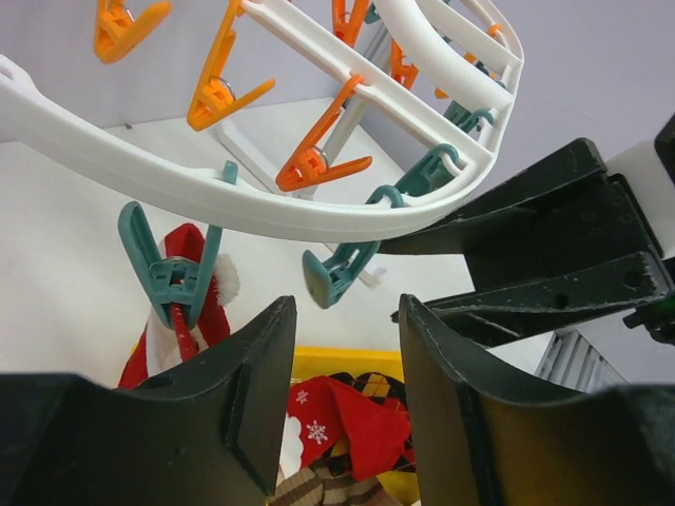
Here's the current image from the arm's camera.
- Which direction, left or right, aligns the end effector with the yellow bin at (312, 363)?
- left
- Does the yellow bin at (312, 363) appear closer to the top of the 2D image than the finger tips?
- no
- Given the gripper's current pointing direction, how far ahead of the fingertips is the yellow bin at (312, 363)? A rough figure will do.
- 13 cm
